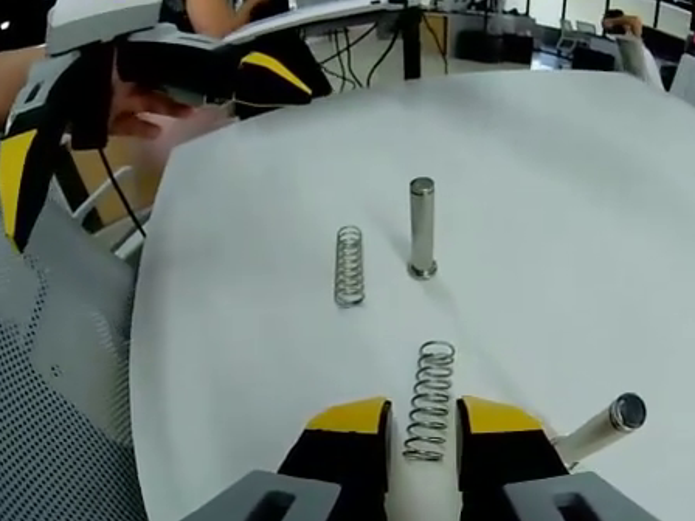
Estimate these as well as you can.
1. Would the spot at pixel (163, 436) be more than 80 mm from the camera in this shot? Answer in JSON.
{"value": true}
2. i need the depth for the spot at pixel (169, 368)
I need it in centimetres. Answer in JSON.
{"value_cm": 15.9}
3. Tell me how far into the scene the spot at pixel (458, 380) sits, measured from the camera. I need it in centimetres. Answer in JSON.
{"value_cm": 13.1}
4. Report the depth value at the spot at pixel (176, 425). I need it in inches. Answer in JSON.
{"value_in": 5.3}
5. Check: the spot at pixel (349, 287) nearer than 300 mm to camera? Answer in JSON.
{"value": true}
